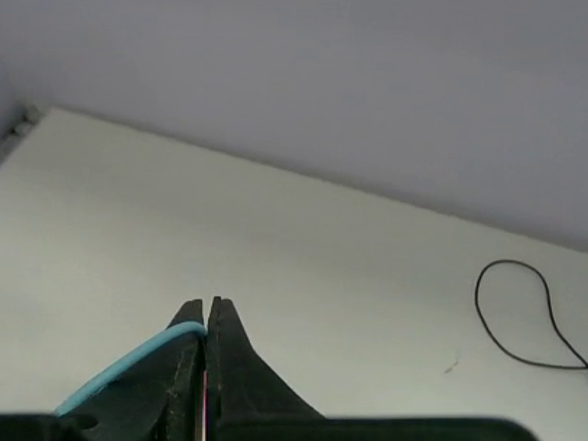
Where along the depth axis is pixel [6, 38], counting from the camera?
The depth is 77.5 centimetres.
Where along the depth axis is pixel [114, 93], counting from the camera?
The depth is 78.0 centimetres.
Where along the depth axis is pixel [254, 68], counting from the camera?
The depth is 64.7 centimetres.
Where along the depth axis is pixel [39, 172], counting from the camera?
The depth is 76.6 centimetres.
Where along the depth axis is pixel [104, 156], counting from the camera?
The depth is 77.9 centimetres.
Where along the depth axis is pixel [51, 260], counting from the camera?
The depth is 67.3 centimetres.
